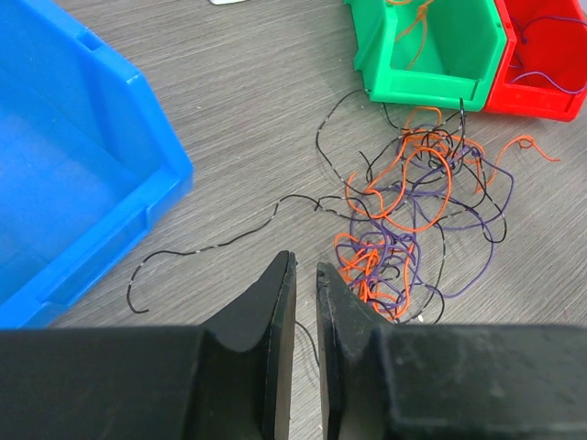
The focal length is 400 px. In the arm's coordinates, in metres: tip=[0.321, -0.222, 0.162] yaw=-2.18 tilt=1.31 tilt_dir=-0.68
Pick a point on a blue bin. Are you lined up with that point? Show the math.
Blue bin: pixel (58, 167)
Spot straight below the gripper: (254, 332)
Offset right in the image ≈ -0.148 m
Offset up in the image ≈ 0.108 m
Image right, in the arm's axes = (cos(yaw), sin(yaw)) = (cos(-2.18), sin(-2.18)) = (-0.572, -0.820)
Image up, in the arm's axes = (-sin(yaw), cos(yaw)) = (0.820, -0.572)
Move = offset right × image right + offset up × image up = -0.148 × (-0.572, -0.820) + 0.108 × (0.820, -0.572) = (0.173, 0.060) m
Goal = tip + move = (0.321, -0.222) + (0.173, 0.060) = (0.494, -0.162) m
Distance to move = √(0.173² + 0.060²) = 0.183 m
Lined up (within 0.02 m)? 0.183 ≥ 0.02, so no
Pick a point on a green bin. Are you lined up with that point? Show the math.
Green bin: pixel (460, 22)
Spot straight below the gripper: (254, 332)
Offset right in the image ≈ 0.187 m
Offset up in the image ≈ 0.310 m
Image right, in the arm's axes = (cos(yaw), sin(yaw)) = (cos(-2.18), sin(-2.18)) = (-0.572, -0.820)
Image up, in the arm's axes = (-sin(yaw), cos(yaw)) = (0.820, -0.572)
Move = offset right × image right + offset up × image up = 0.187 × (-0.572, -0.820) + 0.310 × (0.820, -0.572) = (0.147, -0.331) m
Goal = tip + move = (0.321, -0.222) + (0.147, -0.331) = (0.468, -0.553) m
Distance to move = √(0.147² + (-0.331)²) = 0.362 m
Lined up (within 0.02 m)? 0.362 ≥ 0.02, so no
